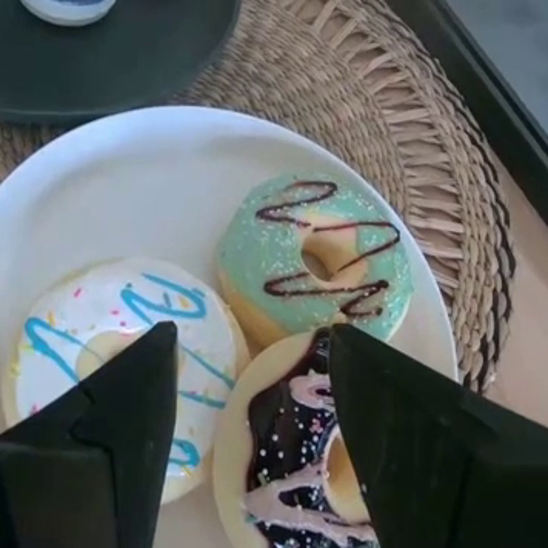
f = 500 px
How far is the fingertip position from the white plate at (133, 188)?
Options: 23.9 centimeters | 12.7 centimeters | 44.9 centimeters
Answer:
12.7 centimeters
